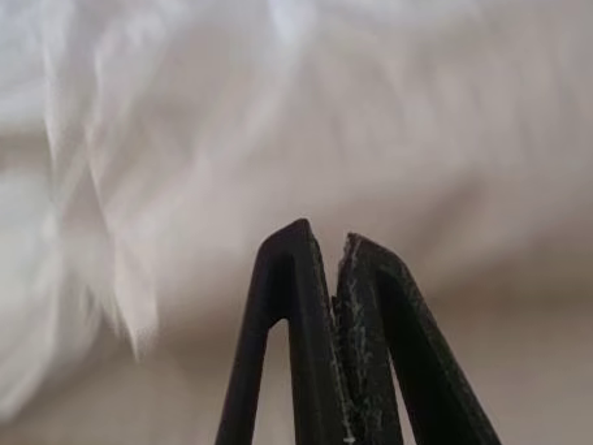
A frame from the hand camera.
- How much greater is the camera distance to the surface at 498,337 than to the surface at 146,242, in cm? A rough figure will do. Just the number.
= 10
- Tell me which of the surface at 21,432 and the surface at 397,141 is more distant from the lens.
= surface at 21,432
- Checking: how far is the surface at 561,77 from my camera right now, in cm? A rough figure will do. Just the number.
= 38
